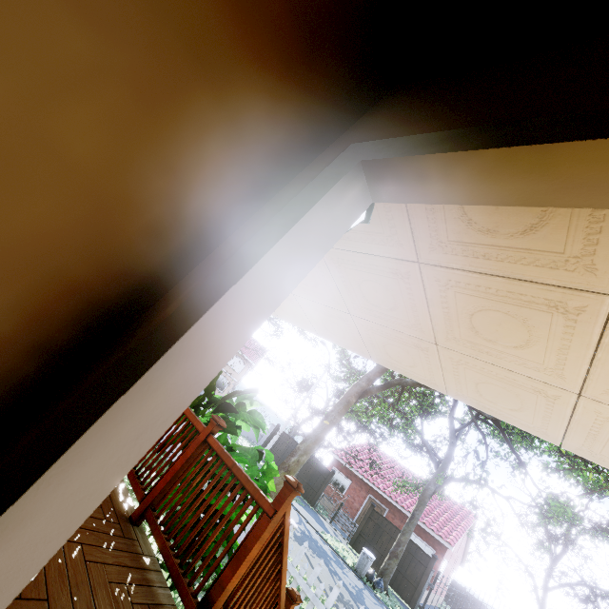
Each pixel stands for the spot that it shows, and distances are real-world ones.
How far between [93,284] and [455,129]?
103 cm

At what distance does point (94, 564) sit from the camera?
1999 millimetres

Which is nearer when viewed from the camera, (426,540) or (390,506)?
(426,540)

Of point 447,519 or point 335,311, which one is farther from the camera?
point 447,519

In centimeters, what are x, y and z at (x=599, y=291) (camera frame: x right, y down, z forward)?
(144, -6, 148)

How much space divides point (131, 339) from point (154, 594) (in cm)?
247

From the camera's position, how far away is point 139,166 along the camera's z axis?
0.77 metres

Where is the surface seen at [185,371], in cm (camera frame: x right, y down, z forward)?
(-28, 16, 72)

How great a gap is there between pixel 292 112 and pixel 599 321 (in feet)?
6.02

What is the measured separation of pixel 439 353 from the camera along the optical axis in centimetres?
286

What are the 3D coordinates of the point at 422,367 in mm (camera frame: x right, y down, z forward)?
(1278, 683, 3285)

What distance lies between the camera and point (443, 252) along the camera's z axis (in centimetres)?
192

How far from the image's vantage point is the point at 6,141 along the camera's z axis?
605 mm

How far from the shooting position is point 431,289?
2258 mm

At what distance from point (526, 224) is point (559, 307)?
0.58m

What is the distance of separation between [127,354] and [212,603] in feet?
7.46

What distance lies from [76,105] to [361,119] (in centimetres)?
98

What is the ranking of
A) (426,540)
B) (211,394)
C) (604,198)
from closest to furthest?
(604,198) → (211,394) → (426,540)

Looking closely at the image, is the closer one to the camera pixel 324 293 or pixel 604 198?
pixel 604 198

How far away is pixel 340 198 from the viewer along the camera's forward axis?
3.04ft

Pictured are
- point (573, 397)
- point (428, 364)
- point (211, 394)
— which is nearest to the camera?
point (573, 397)

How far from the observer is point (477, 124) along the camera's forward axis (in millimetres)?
816

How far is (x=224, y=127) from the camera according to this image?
35.0 inches
